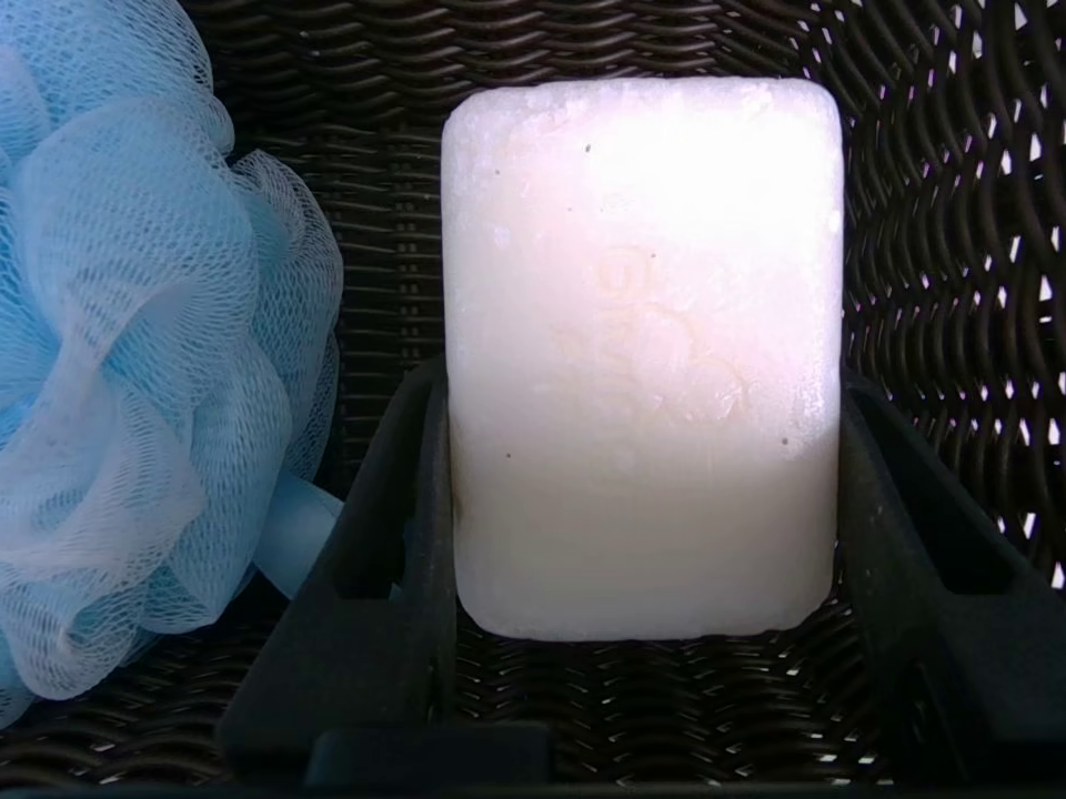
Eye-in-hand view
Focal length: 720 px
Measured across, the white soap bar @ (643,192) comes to 0.061 m.
